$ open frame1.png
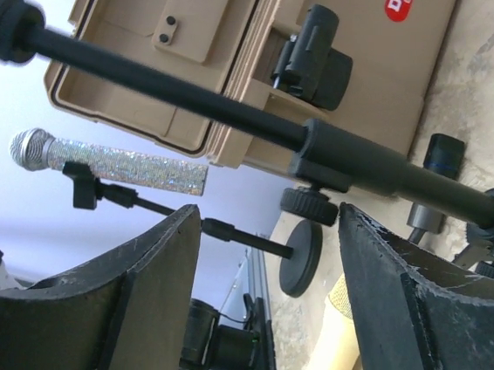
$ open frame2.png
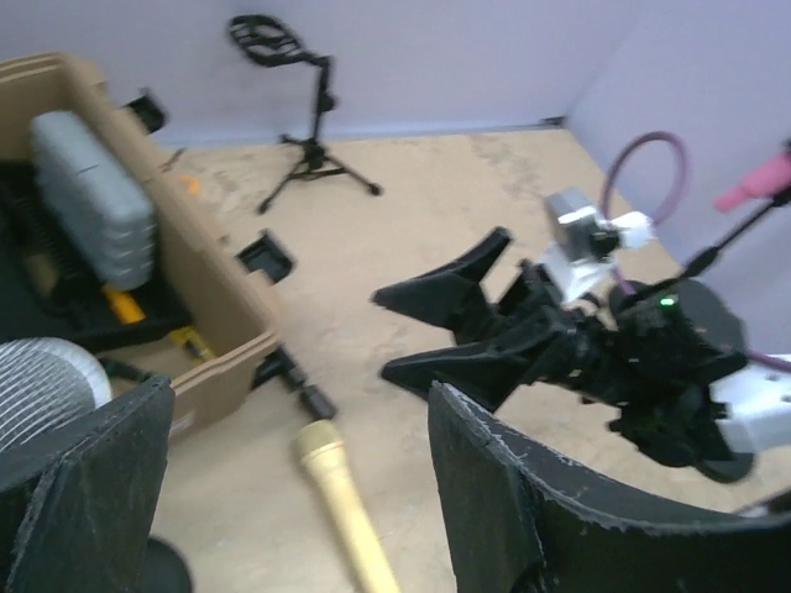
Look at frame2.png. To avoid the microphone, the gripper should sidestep right.
